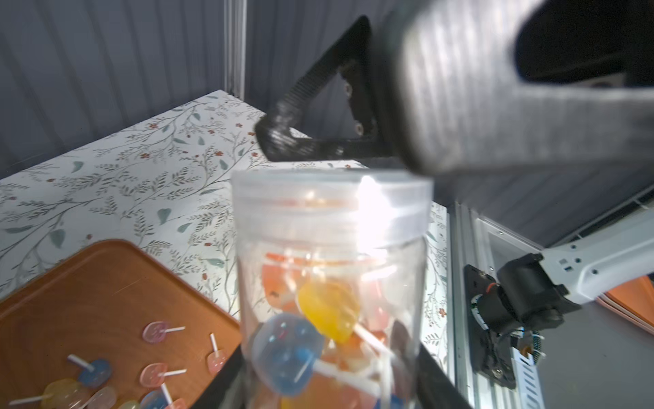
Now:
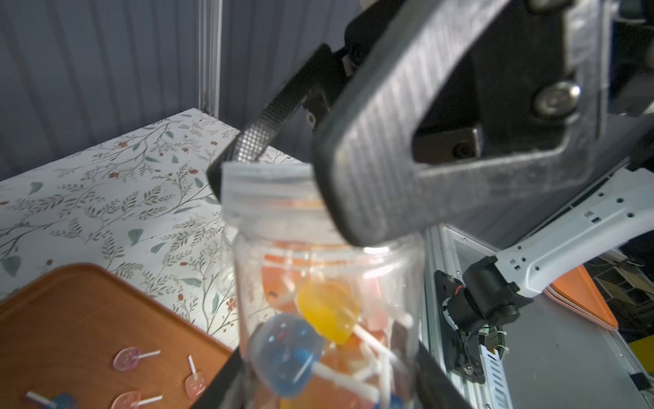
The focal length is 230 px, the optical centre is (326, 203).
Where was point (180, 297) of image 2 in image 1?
[204, 276]
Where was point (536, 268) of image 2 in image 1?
[594, 271]
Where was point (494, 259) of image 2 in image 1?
[539, 257]
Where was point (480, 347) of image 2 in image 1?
[512, 350]
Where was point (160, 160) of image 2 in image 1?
[187, 141]
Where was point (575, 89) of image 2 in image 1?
out of view
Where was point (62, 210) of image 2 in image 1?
[100, 188]
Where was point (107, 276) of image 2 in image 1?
[139, 253]
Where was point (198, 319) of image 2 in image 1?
[220, 298]
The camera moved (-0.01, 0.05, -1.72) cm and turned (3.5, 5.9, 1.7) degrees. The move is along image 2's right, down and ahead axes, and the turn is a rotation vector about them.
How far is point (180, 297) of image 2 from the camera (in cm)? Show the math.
Same point in image 1: (204, 276)
Lens distortion: small
Without the rotation = (204, 276) rotated by (-3.5, -5.9, -1.7) degrees = (171, 301)
Parallax in x = 171 - 180 = -9 px, too small to triangulate
Depth ≈ 31.9 cm
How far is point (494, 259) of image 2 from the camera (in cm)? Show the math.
Same point in image 1: (539, 257)
Lens distortion: small
Without the rotation = (539, 257) rotated by (-3.5, -5.9, -1.7) degrees = (503, 261)
Parallax in x = 503 - 494 = 9 px, too small to triangulate
Depth ≈ 37.7 cm
